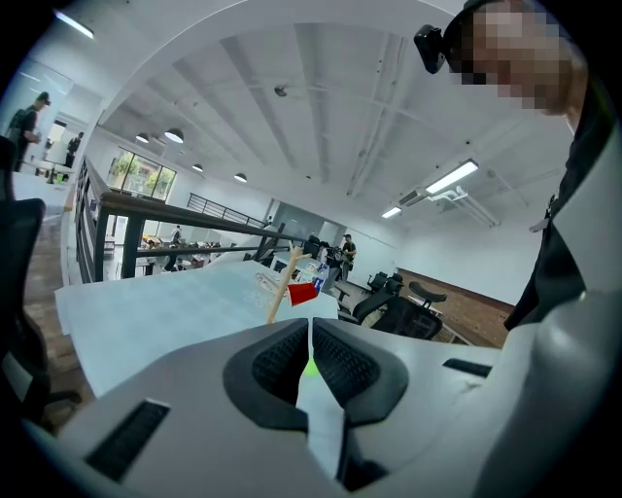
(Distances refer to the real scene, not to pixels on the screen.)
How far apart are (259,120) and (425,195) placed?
4779 millimetres

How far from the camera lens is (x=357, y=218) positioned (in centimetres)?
583.4

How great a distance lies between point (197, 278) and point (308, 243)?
360.8cm

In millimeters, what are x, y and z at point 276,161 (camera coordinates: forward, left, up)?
(5616, 1375, 3548)

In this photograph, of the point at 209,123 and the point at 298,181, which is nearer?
the point at 209,123

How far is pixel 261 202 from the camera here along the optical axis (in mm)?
5903

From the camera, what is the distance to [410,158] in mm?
2693

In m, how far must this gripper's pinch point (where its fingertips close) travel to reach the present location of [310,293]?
0.32

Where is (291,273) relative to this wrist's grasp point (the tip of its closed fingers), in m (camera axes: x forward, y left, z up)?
(0.279, 0.057, -0.021)

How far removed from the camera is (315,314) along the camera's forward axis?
2.558 ft

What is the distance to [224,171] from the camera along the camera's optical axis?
5892 millimetres

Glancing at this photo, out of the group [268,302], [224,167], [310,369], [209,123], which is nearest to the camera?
[310,369]

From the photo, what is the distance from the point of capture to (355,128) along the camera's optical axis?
271.5 cm

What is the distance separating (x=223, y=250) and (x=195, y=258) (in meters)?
4.41

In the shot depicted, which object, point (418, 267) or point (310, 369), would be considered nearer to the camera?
point (310, 369)

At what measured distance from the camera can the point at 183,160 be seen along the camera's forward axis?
5.02 metres

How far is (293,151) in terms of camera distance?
15.263 feet

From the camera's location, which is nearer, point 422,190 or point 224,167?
point 422,190

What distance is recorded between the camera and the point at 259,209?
19.312 feet

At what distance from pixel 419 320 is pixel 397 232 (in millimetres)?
5586

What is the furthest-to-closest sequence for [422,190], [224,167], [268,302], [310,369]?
[224,167] → [422,190] → [268,302] → [310,369]

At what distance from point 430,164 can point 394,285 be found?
3.01 m

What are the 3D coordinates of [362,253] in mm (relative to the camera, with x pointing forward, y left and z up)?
(5692, -2118, -290)

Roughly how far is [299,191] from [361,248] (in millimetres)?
3467

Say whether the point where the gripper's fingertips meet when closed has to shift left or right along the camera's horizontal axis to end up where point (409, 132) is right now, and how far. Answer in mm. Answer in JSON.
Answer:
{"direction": "right", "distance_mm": 1935}

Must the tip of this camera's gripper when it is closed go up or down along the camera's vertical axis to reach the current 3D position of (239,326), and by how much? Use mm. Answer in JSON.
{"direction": "down", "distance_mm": 229}

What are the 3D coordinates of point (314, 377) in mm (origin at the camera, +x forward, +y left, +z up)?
(355, -16, -398)
